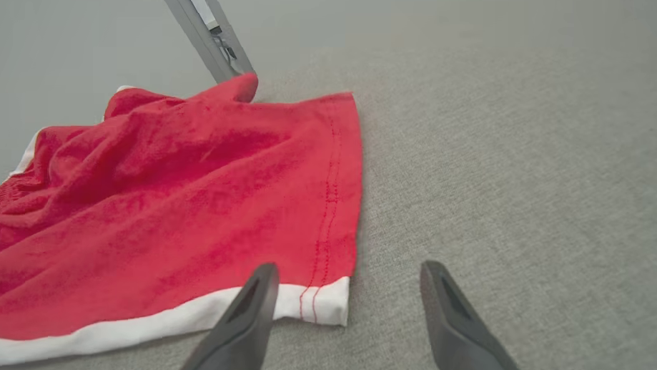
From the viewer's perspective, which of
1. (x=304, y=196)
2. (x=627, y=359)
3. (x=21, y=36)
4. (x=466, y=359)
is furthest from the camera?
(x=21, y=36)

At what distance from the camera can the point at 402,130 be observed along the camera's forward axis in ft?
0.720

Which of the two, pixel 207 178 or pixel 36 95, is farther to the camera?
pixel 36 95

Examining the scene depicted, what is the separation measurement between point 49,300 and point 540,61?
31.9cm

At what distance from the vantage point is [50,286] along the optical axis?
19.0 centimetres

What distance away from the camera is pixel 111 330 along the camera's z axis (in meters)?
0.158

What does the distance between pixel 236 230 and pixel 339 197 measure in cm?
5.3

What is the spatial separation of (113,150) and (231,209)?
94 millimetres

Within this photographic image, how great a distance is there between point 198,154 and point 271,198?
0.066 metres

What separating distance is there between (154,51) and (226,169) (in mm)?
530

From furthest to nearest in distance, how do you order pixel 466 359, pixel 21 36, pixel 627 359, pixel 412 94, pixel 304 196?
pixel 21 36 → pixel 412 94 → pixel 304 196 → pixel 627 359 → pixel 466 359

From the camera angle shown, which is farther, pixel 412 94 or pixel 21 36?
pixel 21 36

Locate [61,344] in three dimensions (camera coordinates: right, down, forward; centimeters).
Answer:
(-12.9, 7.6, 16.4)

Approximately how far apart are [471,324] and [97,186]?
23.8cm

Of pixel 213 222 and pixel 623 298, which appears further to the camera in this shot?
pixel 213 222

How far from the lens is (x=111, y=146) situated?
0.739 feet

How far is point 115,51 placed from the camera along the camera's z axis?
620mm

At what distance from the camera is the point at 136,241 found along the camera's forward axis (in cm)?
19.2

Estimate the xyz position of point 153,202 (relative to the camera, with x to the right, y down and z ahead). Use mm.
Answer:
(-105, 11, 217)

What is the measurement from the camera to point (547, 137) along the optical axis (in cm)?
17.5

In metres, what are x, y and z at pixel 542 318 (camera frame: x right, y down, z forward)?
(0.074, 0.046, 0.113)

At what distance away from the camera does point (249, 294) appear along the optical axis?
0.294 ft

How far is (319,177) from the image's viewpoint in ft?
0.614
